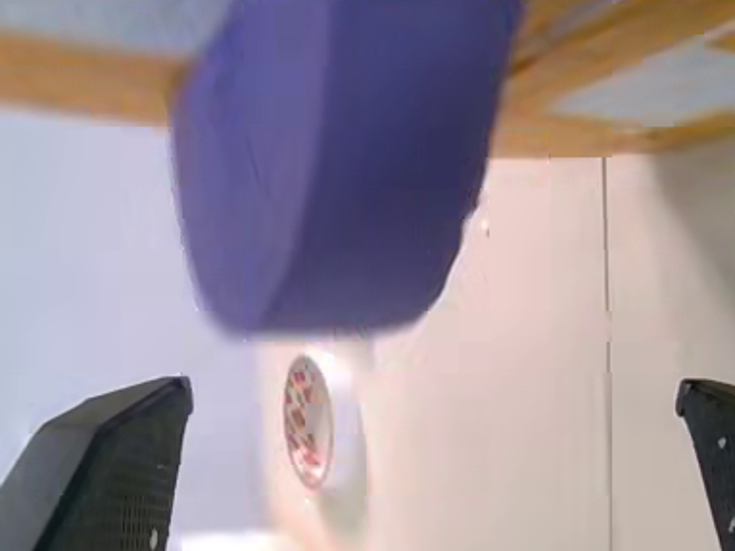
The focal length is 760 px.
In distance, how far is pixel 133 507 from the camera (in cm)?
7.8

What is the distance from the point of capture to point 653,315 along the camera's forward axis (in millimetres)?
217

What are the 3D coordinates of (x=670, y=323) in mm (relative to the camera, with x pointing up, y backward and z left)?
(-14, -211, -85)

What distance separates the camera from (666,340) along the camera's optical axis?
212mm

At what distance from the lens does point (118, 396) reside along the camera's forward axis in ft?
0.281

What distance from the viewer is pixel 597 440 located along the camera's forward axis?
0.777 ft

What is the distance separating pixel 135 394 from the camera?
86 mm

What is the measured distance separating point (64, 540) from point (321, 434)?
1.239ft

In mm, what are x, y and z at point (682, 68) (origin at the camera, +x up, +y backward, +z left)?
(33, -124, -50)

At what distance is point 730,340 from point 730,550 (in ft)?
0.383

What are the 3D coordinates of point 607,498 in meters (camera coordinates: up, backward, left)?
(-0.070, -0.232, -0.075)

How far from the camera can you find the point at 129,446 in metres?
0.077

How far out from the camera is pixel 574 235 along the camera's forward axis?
24.5cm

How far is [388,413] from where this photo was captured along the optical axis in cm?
36.8
